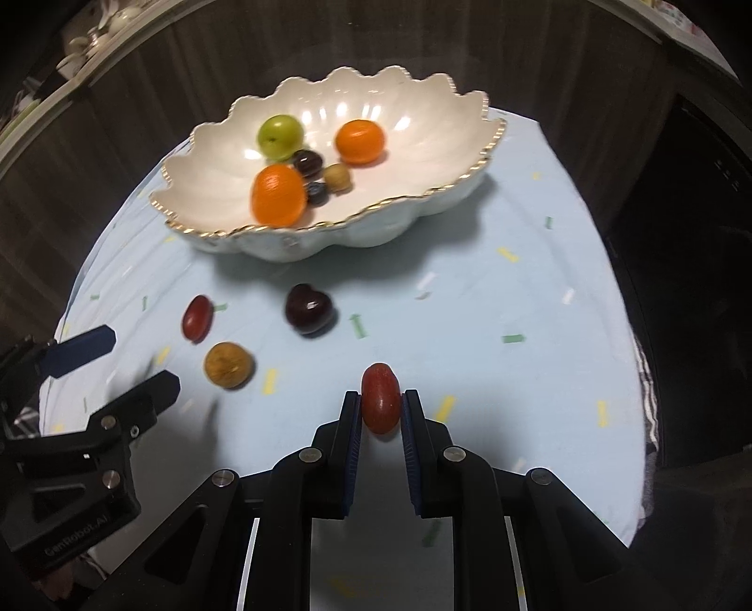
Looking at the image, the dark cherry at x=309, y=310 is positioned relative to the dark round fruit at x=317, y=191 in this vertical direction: down.
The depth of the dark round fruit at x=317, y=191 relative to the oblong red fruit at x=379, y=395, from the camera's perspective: farther.
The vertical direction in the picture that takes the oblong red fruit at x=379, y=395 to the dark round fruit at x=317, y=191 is up.
